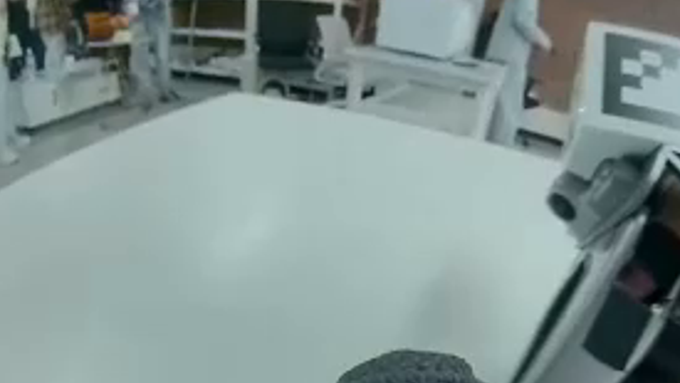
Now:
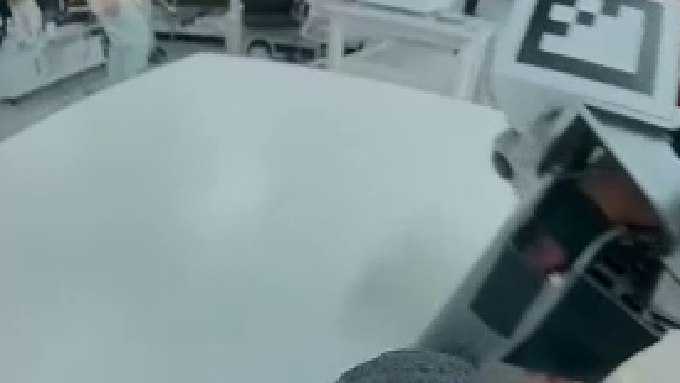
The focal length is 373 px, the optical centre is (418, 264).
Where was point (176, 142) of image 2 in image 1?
[225, 182]
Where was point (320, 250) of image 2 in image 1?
[392, 300]
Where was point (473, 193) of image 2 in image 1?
[526, 240]
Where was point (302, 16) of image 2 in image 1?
[316, 58]
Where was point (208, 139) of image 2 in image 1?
[258, 181]
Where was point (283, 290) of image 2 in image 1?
[362, 342]
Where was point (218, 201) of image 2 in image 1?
[279, 246]
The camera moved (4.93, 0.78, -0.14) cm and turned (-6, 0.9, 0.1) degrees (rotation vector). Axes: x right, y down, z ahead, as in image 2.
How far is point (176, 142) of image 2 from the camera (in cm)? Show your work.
Same point in image 1: (225, 182)
Lens distortion: too large to triangulate
Depth ≈ 34.2 cm
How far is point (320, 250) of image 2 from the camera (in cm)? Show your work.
Same point in image 1: (392, 300)
Lens distortion: small
With the camera's turn undone = (392, 300) rotated by (6, -0.9, -0.1) degrees = (386, 261)
Shift in x = 386 − 320 = 66 px
Pixels from centre = 386 − 418 = -32 px
Depth = (focal length × move right − pixels from centre × move ahead) / shift = (373 × 4.93 − (-32) × (-0.14)) / 66 = (1838.89 − 4.48) / 66 = 1834.41 / 66 = 27.8 cm
